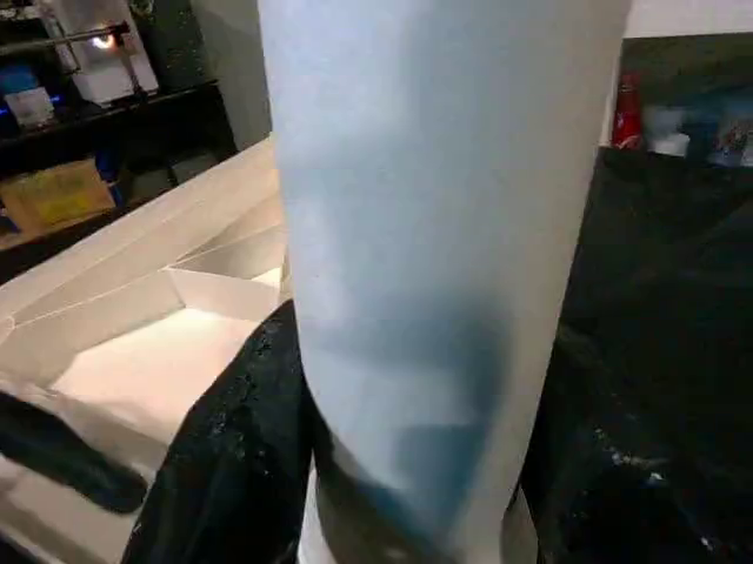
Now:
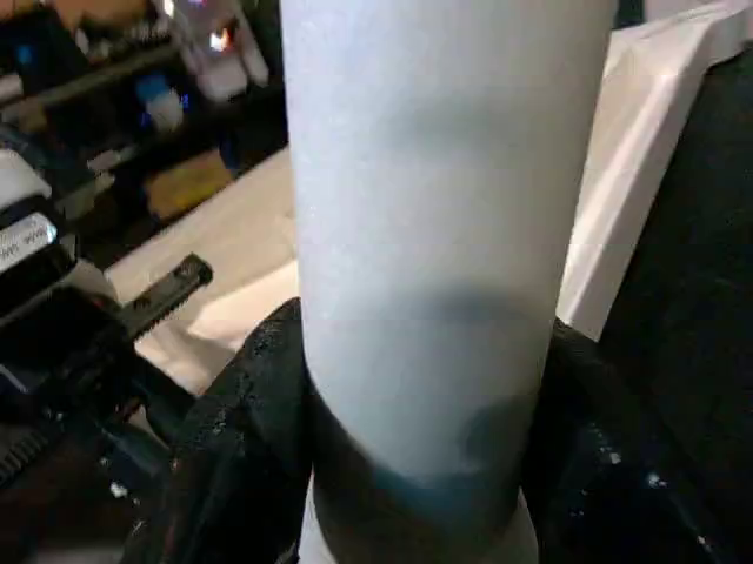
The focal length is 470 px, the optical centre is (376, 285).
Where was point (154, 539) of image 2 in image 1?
on the gripper
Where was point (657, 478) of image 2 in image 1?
on the gripper
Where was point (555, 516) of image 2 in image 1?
on the gripper
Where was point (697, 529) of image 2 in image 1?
on the gripper
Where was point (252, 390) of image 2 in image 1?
on the gripper
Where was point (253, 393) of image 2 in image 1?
on the gripper
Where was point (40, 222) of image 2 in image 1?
out of view
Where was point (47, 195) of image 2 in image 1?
out of view
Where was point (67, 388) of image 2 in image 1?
out of view
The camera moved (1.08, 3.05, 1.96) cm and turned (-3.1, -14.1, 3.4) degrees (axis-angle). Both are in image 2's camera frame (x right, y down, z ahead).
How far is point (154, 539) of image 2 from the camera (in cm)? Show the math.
In image 1: it moves with the camera, so can't triangulate
Depth ≈ 5.3 cm
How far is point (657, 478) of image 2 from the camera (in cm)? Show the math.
In image 1: it moves with the camera, so can't triangulate
Depth ≈ 5.9 cm
